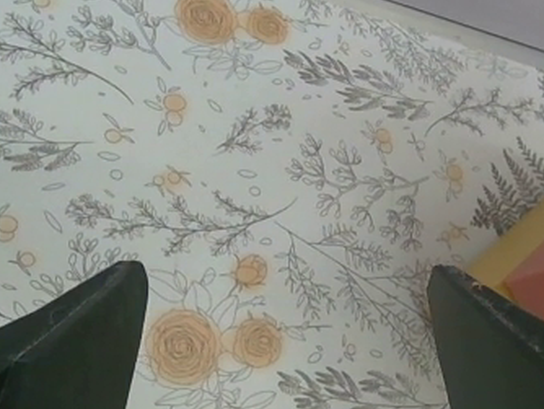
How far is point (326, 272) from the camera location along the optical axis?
37.5 centimetres

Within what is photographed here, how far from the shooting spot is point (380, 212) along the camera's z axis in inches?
15.83

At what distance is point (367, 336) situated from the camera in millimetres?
372

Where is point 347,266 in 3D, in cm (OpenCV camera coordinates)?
(4.5, 3.7, 38.2)

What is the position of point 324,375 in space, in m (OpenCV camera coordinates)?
(0.030, 0.095, 0.355)

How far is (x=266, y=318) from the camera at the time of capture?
1.159ft

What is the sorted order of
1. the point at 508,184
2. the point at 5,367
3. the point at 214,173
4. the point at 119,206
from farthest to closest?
the point at 508,184
the point at 214,173
the point at 119,206
the point at 5,367

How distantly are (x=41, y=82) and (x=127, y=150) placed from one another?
5.9cm

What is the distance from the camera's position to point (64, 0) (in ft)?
1.211

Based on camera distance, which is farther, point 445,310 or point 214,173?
point 214,173

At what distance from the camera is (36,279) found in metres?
0.318

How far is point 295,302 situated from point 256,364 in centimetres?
4.2

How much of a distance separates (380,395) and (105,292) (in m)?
0.274

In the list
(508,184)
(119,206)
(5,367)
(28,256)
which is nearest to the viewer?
(5,367)

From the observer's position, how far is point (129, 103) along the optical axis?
0.364 meters

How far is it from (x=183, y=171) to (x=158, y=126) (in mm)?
30

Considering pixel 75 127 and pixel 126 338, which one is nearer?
pixel 126 338

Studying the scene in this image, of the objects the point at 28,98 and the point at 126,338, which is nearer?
the point at 126,338

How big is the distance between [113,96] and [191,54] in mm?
57

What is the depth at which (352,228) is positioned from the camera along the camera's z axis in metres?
0.391

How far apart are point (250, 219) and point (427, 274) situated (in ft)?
0.397

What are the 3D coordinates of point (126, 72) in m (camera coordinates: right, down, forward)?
(-0.084, -0.076, 0.369)

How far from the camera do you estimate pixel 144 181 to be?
35.3cm
